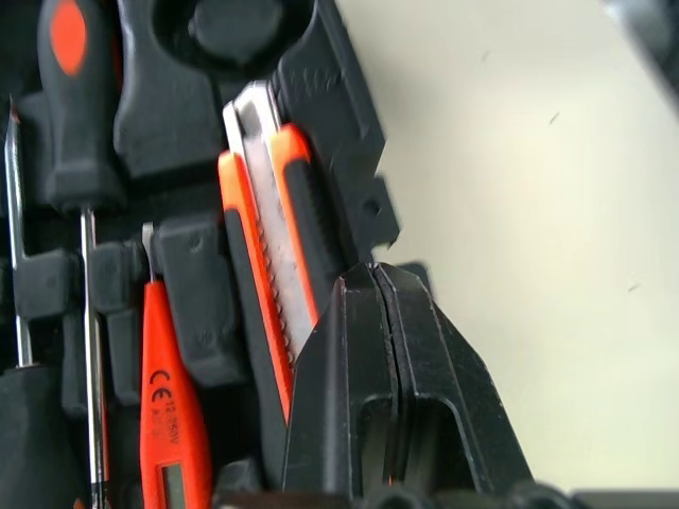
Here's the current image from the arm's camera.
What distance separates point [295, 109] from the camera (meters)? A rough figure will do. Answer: 0.13 meters
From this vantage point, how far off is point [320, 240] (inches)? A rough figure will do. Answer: 5 inches
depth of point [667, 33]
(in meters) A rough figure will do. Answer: 0.15 meters
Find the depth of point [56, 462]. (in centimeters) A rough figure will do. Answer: 12 centimeters
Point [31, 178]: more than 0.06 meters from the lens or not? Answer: yes
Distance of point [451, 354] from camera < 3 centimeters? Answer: no
